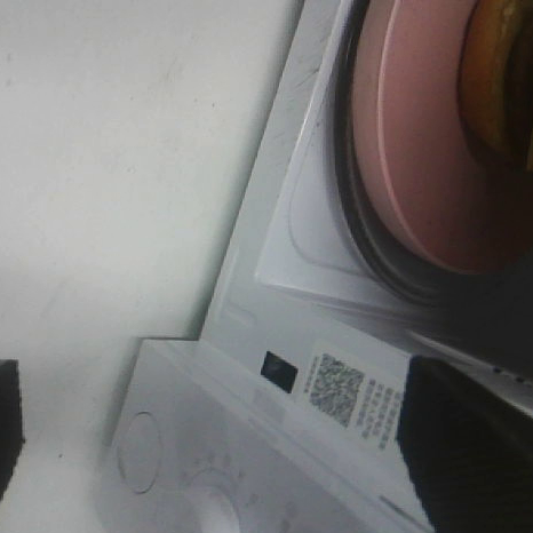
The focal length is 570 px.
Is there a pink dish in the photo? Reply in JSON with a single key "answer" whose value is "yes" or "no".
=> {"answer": "yes"}
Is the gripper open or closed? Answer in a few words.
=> it is open
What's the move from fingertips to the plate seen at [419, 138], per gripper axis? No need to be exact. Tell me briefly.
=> 12cm to the right, 2cm up and 20cm forward.
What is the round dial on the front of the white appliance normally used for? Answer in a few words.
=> adjusting the appliance's setting
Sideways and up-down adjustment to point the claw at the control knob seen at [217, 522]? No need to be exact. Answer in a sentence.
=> Translate 0cm to the right and 10cm down.
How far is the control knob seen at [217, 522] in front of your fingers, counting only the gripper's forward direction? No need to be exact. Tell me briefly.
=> Looks like 6cm.
